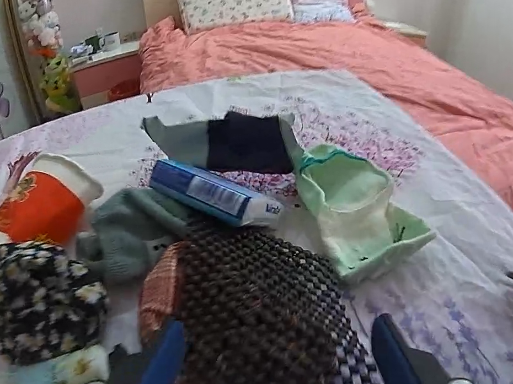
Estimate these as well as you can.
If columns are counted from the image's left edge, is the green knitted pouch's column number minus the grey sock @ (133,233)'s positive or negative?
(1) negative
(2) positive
2
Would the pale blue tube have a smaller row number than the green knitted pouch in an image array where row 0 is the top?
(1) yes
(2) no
2
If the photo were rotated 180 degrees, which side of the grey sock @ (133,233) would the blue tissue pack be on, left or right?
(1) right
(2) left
2
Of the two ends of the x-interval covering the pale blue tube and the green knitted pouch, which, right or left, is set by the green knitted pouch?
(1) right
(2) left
1
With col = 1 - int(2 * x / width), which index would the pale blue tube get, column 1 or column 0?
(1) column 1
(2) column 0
1
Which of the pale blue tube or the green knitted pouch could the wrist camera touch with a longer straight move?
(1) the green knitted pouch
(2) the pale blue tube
1
